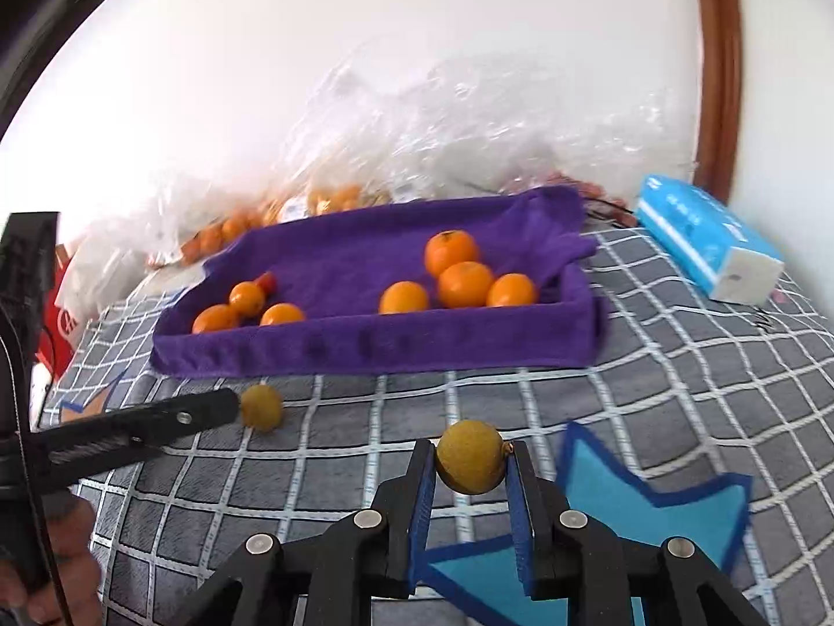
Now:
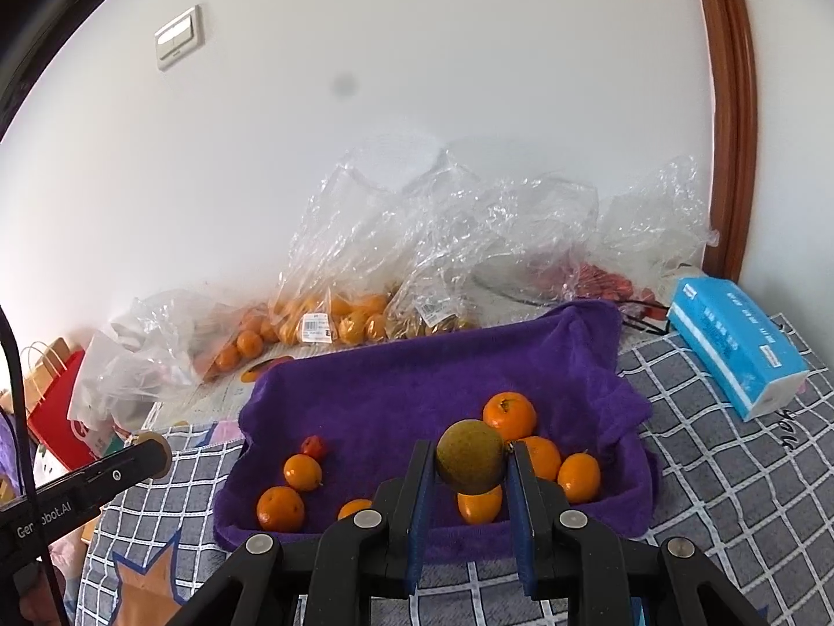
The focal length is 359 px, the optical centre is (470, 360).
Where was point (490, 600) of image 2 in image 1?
[393, 411]
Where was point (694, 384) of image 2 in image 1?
[655, 260]
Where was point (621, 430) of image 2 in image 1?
[564, 260]
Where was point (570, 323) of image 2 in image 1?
[530, 199]
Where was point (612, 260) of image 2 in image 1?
[586, 170]
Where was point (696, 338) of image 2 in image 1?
[660, 226]
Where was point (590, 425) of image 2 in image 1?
[536, 269]
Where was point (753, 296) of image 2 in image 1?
hidden
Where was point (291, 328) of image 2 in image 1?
[274, 213]
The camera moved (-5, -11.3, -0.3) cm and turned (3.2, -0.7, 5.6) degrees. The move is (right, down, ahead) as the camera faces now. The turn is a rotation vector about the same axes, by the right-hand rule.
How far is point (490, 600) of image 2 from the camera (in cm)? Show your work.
In image 1: (393, 411)
Lens distortion: too large to triangulate
Depth ≈ 19.5 cm
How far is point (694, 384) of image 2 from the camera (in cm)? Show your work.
In image 1: (655, 260)
Lens distortion: too large to triangulate
Depth ≈ 29.0 cm
